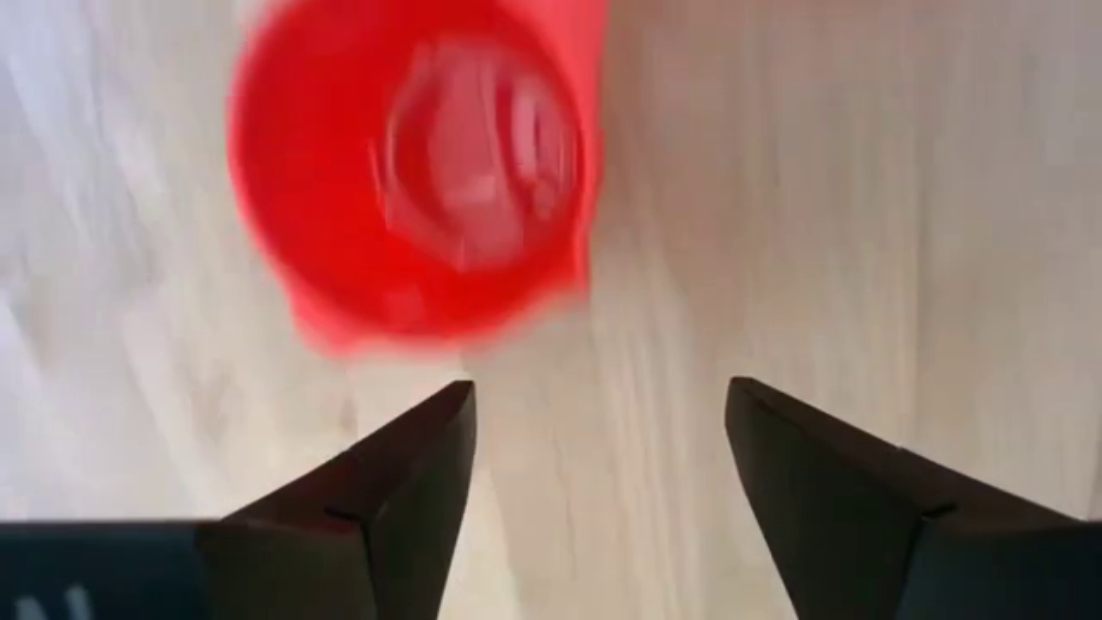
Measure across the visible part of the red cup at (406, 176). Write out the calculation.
Physical span ≈ 8.4 cm
Endpoints: (233, 176), (598, 176)
Span in the image = 598 − 233 = 365 px
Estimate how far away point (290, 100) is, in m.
0.133
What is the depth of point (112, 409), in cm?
22.9
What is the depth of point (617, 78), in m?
0.154
